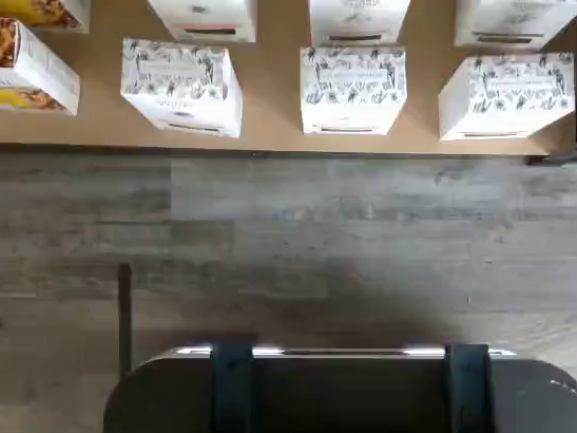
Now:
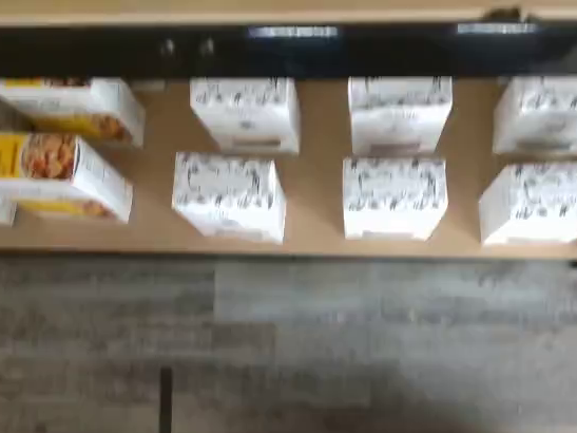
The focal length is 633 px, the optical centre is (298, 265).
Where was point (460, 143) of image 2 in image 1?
[422, 33]
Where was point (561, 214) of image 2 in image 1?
[518, 108]
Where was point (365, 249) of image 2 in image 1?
[323, 145]
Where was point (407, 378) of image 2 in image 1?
[363, 273]
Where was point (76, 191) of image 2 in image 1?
[19, 80]
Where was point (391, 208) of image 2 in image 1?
[350, 101]
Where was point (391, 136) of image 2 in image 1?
[351, 26]
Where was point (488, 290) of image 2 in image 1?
[445, 187]
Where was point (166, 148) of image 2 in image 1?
[114, 35]
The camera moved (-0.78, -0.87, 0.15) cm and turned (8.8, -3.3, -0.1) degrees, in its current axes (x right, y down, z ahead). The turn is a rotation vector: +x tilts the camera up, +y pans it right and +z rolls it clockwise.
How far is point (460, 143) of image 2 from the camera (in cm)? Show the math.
Match in image 1: (422, 33)
Lens distortion: small
Corrected for the turn = (422, 33) rotated by (-8.8, 3.3, 0.1) degrees = (455, 136)
Disparity in y = 136 - 143 = -7 px, too small to triangulate
Estimated depth ≈ 93.2 cm
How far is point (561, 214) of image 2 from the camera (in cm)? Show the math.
Match in image 1: (518, 108)
Lens distortion: small
Corrected for the turn = (518, 108) rotated by (-8.8, 3.3, 0.1) degrees = (554, 206)
Disparity in y = 206 - 214 = -8 px, too small to triangulate
Estimated depth ≈ 72.6 cm
